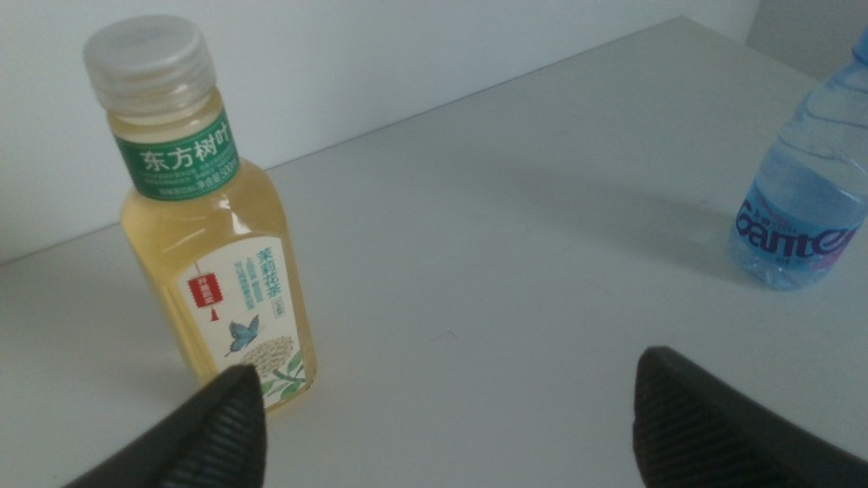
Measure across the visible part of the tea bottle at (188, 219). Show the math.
Physical size ≈ 6.1 cm
Opposite edges: (132, 246), (270, 180)
Size in pixels = sqrt((270 - 132)^2 + (246 - 180)^2) = 153 px
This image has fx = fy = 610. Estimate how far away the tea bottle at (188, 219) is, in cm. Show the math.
Depth = focal length * physical size / size in pixels = 610 * 6.1 / 153 = 24.3 cm
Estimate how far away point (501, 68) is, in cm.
56.1
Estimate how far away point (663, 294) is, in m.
0.41
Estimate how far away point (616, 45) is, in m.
0.68
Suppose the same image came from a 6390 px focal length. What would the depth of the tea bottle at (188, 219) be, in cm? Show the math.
Depth = focal length * physical size / size in pixels = 6390 * 6.1 / 153 = 254.8 cm
